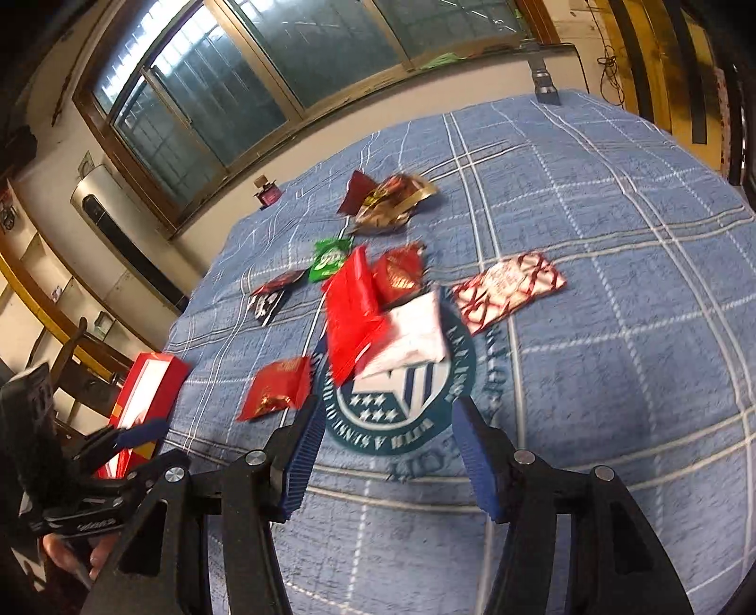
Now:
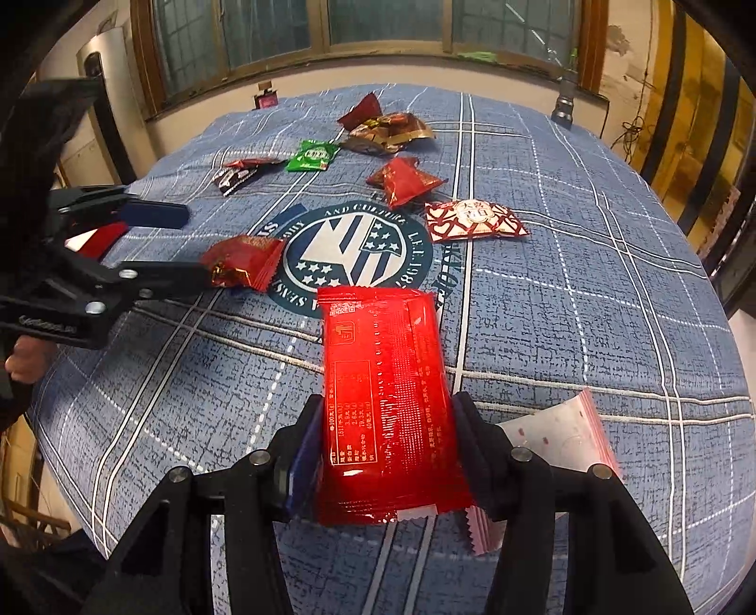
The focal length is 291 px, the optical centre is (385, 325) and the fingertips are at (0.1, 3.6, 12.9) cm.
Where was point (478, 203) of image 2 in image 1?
[505, 265]
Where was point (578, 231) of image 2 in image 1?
[617, 242]
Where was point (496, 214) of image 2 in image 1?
[527, 273]
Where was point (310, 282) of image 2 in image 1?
[367, 418]
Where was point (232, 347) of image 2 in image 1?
[317, 494]
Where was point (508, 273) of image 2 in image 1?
[557, 341]
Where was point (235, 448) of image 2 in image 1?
[342, 580]
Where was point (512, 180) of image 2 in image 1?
[532, 209]
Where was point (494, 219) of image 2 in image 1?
[526, 282]
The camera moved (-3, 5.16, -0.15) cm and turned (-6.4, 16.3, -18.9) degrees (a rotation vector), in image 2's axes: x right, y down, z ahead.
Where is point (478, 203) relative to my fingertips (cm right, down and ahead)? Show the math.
Match in image 1: (505, 265)
Lens distortion: too large to triangulate
Estimated depth ≈ 20.0 cm
Right of the camera ≈ 7.1 cm
Down from the camera ≈ -9.3 cm
Offset = (right, down, depth) − fingertips = (7.1, -9.3, 20.0) − (0.1, 3.6, 12.9) = (7.0, -12.9, 7.1) cm
Would closing now pinch that exact spot? no
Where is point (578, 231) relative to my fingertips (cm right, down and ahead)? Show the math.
Match in image 1: (617, 242)
Lens distortion: too large to triangulate
Estimated depth ≈ 20.5 cm
Right of the camera ≈ 17.0 cm
Down from the camera ≈ -8.2 cm
Offset = (right, down, depth) − fingertips = (17.0, -8.2, 20.5) − (0.1, 3.6, 12.9) = (16.9, -11.8, 7.6) cm
Would closing now pinch that exact spot? no
